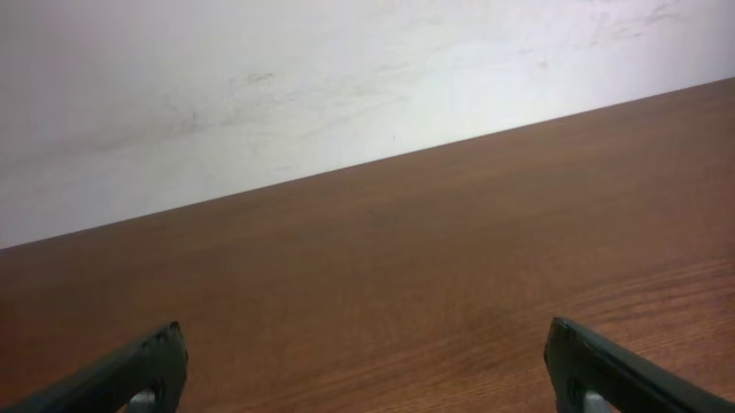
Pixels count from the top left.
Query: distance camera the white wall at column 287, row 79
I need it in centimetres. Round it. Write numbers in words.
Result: Fifty-five centimetres
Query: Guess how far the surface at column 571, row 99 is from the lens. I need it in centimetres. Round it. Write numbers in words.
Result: Sixty-six centimetres
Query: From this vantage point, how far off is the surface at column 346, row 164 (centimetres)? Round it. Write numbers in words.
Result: Sixty-three centimetres
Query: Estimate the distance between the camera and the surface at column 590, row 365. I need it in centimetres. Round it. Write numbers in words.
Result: Eight centimetres
